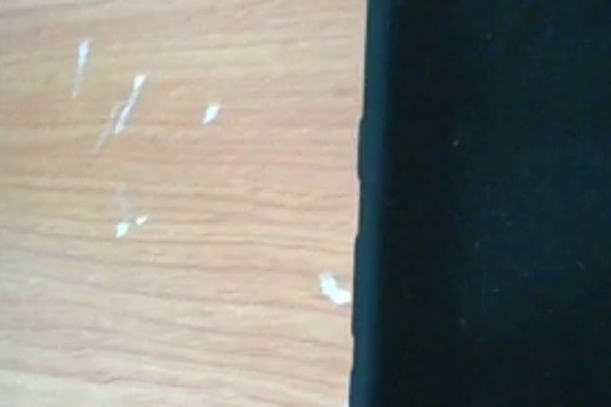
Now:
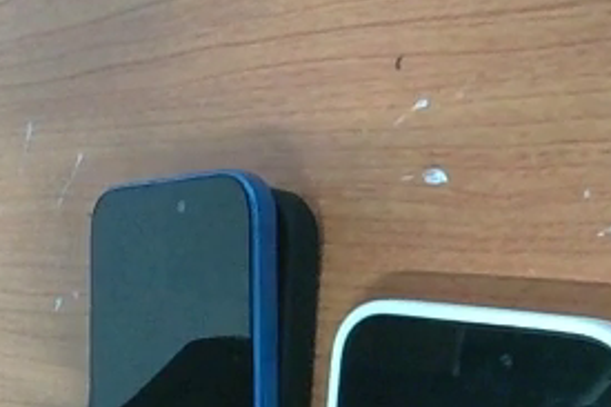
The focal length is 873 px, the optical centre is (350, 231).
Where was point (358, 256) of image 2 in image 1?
hidden
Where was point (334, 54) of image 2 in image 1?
out of view
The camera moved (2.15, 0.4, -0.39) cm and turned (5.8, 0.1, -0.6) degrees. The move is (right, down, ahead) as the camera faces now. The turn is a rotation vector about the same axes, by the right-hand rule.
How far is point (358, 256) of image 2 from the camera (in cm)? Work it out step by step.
Same point in image 1: hidden, so can't triangulate
Estimated depth ≈ 21.7 cm
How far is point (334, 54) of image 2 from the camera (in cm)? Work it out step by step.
Same point in image 1: out of view, so can't triangulate
Estimated depth ≈ 22.7 cm
